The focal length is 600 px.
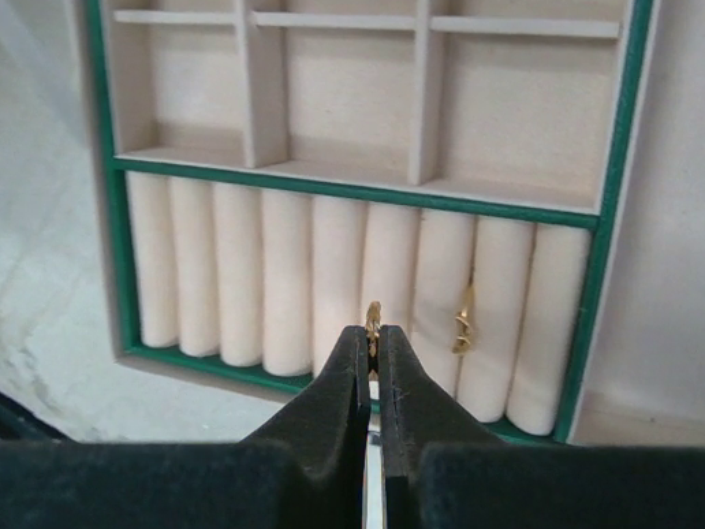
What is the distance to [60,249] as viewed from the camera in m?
0.29

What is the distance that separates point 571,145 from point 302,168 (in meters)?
0.07

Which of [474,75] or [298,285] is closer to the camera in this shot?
[474,75]

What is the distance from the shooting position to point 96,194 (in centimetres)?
19.1

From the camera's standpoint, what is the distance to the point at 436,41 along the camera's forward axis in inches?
5.84

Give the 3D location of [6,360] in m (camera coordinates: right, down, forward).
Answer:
(-0.191, 0.053, 0.333)

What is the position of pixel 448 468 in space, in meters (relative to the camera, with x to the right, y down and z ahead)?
(0.005, 0.011, 0.033)

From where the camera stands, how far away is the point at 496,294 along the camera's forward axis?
15.8 cm

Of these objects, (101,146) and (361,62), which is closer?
(361,62)

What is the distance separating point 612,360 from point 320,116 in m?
0.11

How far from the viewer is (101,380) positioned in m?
0.31

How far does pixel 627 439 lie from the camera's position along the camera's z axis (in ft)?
0.52

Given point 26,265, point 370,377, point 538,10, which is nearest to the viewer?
point 370,377

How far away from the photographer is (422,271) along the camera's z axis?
16.4 cm

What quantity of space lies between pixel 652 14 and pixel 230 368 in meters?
0.15

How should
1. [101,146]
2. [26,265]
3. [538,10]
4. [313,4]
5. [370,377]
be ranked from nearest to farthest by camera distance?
[370,377]
[538,10]
[313,4]
[101,146]
[26,265]

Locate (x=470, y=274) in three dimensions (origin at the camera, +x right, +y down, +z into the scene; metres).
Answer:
(0.033, 0.003, 0.162)

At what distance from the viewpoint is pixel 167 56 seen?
189 millimetres

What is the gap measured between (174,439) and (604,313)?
227 mm

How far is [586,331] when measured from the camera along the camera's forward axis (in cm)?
14.9

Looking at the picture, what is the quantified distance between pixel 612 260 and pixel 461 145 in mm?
50

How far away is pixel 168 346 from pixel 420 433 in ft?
0.48

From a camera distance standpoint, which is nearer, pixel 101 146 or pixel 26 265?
pixel 101 146
